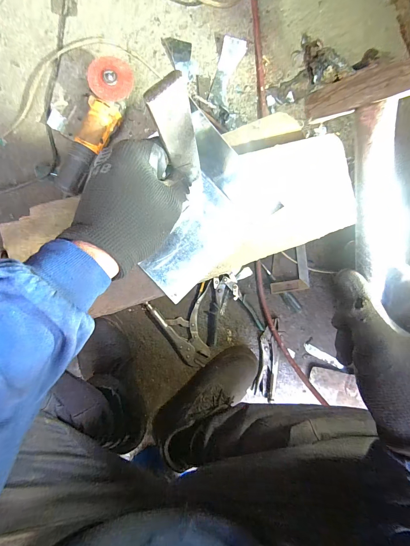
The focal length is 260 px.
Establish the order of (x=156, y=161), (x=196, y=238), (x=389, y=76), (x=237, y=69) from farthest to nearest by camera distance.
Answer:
1. (x=237, y=69)
2. (x=196, y=238)
3. (x=156, y=161)
4. (x=389, y=76)

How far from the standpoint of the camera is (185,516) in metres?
0.270

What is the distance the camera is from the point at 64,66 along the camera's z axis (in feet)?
1.966

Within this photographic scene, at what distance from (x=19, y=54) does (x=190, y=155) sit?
2.060ft

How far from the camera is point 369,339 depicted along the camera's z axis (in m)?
0.208

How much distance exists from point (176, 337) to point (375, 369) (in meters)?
0.484

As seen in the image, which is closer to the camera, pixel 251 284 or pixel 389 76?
pixel 389 76

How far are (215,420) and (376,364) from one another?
38.3 cm

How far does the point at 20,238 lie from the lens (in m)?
0.341

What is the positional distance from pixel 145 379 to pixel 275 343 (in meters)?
0.342

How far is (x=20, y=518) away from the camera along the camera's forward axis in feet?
0.797

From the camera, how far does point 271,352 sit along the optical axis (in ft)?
2.247

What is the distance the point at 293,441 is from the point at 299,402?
39.1 centimetres

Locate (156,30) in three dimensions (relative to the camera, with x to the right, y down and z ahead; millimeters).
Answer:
(-116, -576, 627)

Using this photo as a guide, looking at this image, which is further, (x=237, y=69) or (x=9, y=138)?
(x=237, y=69)

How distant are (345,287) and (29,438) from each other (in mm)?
325

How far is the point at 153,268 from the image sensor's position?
1.133ft

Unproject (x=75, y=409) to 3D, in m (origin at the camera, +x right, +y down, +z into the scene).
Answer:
(-0.172, 0.181, 0.351)

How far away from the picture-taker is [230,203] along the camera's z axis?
1.229 ft

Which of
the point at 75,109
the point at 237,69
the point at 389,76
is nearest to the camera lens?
the point at 389,76

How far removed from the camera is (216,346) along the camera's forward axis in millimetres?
667

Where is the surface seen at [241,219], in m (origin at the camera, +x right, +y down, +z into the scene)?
(0.052, -0.075, 0.374)
